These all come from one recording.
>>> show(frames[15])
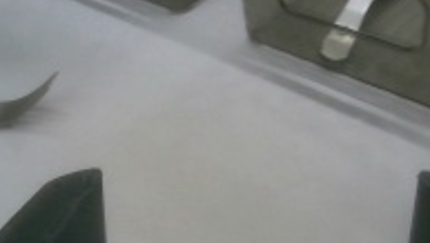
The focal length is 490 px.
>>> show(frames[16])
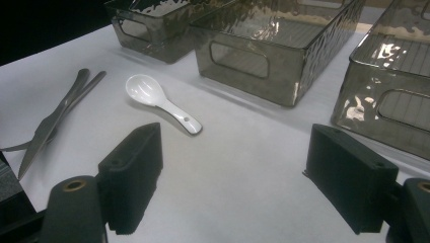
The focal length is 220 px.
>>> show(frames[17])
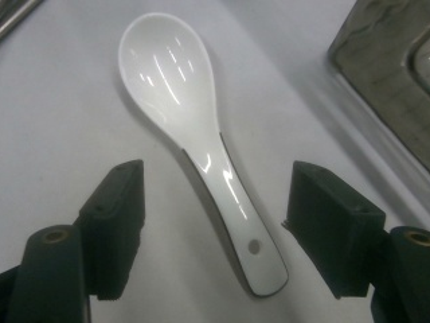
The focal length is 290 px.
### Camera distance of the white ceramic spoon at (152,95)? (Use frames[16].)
The white ceramic spoon at (152,95) sits about 296 millimetres away.

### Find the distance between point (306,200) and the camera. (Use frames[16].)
183 millimetres or so.

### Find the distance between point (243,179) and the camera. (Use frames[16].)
Close to 202 millimetres.

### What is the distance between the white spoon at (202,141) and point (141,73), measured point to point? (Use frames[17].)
44 millimetres

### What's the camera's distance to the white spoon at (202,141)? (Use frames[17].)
It's roughly 134 millimetres from the lens.

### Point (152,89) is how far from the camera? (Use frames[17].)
139 millimetres.

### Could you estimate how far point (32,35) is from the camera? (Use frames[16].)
It's about 579 millimetres away.

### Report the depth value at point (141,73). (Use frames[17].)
Maybe 137 millimetres.

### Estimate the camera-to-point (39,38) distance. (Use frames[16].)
Its depth is about 594 millimetres.

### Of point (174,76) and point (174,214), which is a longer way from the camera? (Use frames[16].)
Point (174,76) lies farther out.

